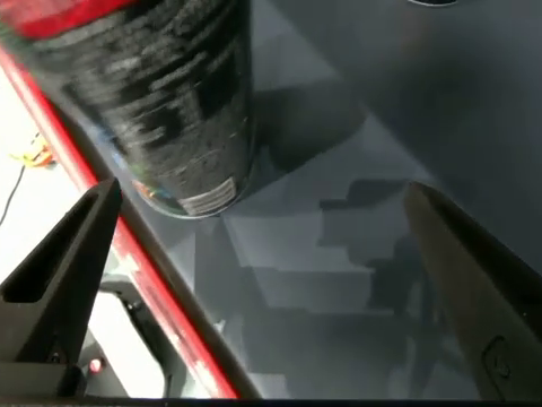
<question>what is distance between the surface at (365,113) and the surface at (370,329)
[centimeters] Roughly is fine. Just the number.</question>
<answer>12</answer>
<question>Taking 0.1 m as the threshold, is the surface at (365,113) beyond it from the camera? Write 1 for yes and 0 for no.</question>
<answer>1</answer>
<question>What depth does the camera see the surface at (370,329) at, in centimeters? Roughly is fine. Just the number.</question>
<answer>20</answer>
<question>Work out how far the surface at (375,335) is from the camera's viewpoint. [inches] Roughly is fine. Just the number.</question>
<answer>8</answer>
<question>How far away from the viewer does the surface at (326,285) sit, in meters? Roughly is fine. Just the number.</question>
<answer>0.20</answer>
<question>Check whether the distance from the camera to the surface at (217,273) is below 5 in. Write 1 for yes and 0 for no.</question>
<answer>0</answer>
